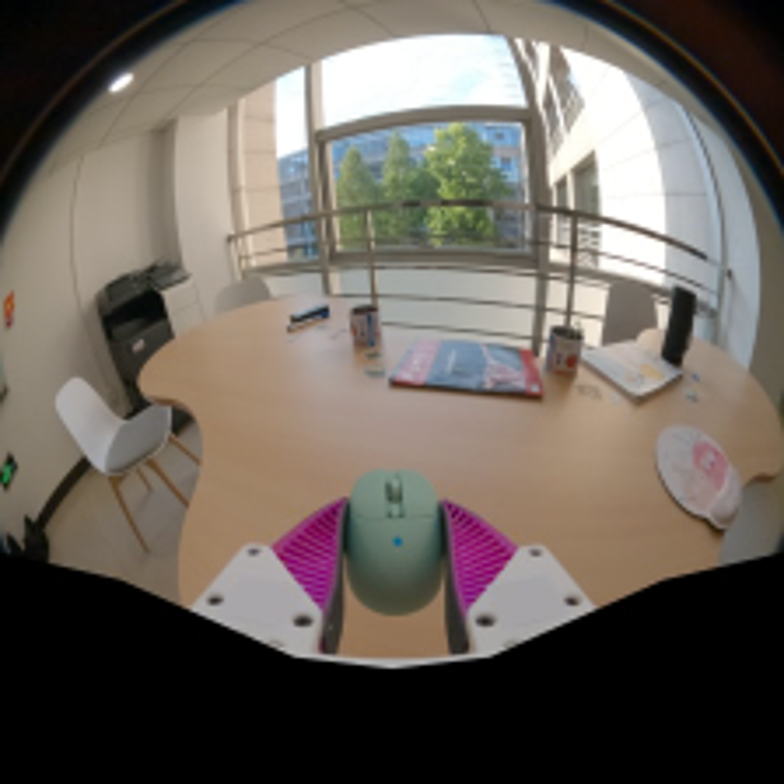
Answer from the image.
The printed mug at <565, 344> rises 0.086 m from the work surface.
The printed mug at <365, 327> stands 0.083 m high.
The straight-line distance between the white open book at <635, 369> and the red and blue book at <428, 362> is 0.479 m.
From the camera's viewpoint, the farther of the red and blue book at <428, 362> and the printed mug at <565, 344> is the red and blue book.
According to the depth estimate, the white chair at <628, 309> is 1.077 m from the camera.
